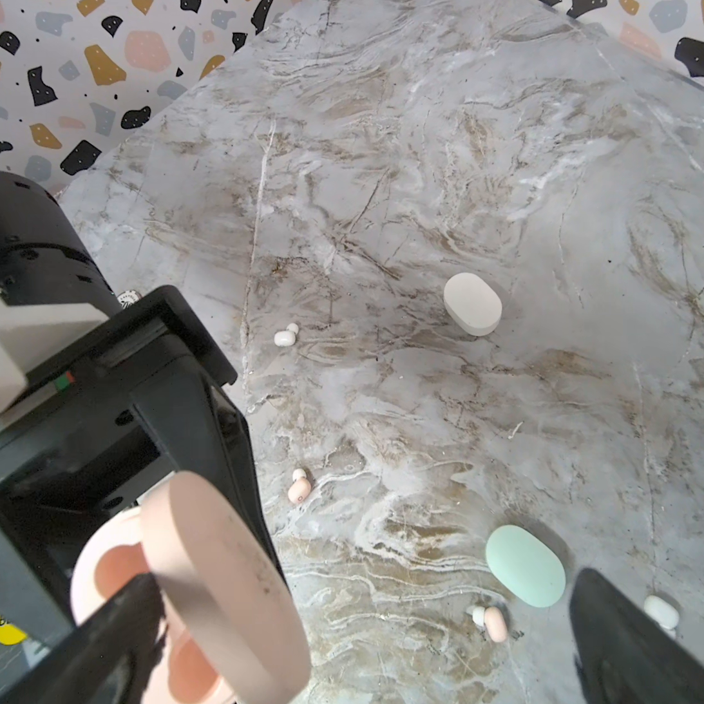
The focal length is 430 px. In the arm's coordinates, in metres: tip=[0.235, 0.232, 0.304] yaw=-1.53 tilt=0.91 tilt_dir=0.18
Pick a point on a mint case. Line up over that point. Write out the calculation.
Mint case: at (524, 565)
Spot straight below the gripper: (429, 566)
Offset right in the image ≈ 0.072 m
Offset up in the image ≈ 0.000 m
Image right, in the arm's axes = (cos(yaw), sin(yaw)) = (cos(-1.53), sin(-1.53)) = (0.041, -0.999)
Image up, in the arm's axes = (-sin(yaw), cos(yaw)) = (0.999, 0.041)
Move = offset right · image right + offset up · image up = 0.072 · (0.041, -0.999) + 0.000 · (0.999, 0.041) = (0.003, -0.072) m
New position = tip + move = (0.235, 0.232) + (0.003, -0.072) = (0.238, 0.160) m
Length of the move = √(0.003² + (-0.072)²) = 0.072 m
Lined up before moving (within 0.02 m)? 0.072 ≥ 0.02, so no
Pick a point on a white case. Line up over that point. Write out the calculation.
White case: at (473, 303)
Spot straight below the gripper: (429, 566)
Offset right in the image ≈ 0.056 m
Offset up in the image ≈ 0.207 m
Image right, in the arm's axes = (cos(yaw), sin(yaw)) = (cos(-1.53), sin(-1.53)) = (0.041, -0.999)
Image up, in the arm's axes = (-sin(yaw), cos(yaw)) = (0.999, 0.041)
Move = offset right · image right + offset up · image up = 0.056 · (0.041, -0.999) + 0.207 · (0.999, 0.041) = (0.209, -0.047) m
New position = tip + move = (0.235, 0.232) + (0.209, -0.047) = (0.444, 0.185) m
Length of the move = √(0.209² + (-0.047)²) = 0.214 m
Lined up before moving (within 0.02 m)? 0.214 ≥ 0.02, so no
